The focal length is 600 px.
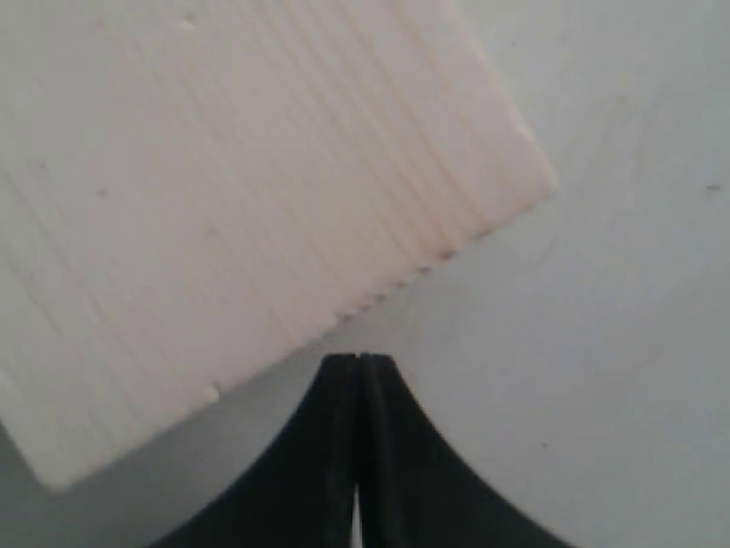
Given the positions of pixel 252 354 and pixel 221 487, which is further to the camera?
pixel 221 487

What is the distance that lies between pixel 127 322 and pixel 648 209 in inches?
5.19

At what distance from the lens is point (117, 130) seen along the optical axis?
0.072 meters

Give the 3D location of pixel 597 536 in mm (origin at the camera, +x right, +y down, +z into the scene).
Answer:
(61, 69, 166)

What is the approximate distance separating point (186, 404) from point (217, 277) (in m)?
0.016

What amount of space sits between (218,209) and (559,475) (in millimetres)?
128

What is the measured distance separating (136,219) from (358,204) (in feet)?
0.090

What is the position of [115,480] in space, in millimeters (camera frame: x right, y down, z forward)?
(-64, 53, 158)

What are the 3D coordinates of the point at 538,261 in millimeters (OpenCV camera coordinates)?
(45, -3, 156)

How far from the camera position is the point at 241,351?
76mm

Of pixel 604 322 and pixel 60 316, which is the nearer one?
pixel 60 316

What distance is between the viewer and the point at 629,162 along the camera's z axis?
6.05 inches

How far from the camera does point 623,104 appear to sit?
0.152 meters

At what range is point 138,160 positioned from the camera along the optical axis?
73 millimetres

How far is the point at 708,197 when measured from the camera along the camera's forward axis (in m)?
0.156

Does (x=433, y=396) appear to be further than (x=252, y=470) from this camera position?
Yes

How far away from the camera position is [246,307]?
7.6 centimetres

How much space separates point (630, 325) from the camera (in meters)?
0.159

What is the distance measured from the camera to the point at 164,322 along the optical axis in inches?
2.96

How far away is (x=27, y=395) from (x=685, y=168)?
152 mm
